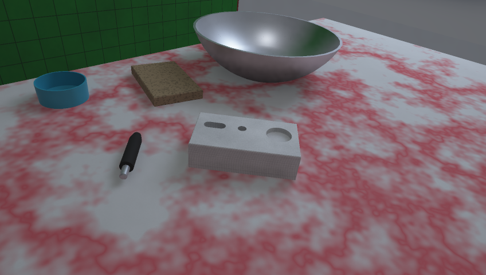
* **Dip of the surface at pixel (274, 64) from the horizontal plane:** 62°
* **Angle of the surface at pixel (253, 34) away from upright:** 41°
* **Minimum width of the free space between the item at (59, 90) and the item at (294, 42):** 12.5cm
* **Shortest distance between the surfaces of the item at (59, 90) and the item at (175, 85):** 5.2cm
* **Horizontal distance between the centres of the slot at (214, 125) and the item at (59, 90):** 16.2cm
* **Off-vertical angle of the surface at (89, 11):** 0°
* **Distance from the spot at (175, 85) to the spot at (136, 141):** 10.3cm
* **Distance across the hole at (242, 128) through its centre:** 0.7cm
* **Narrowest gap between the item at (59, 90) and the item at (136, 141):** 8.1cm
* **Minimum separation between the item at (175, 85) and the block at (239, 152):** 5.9cm
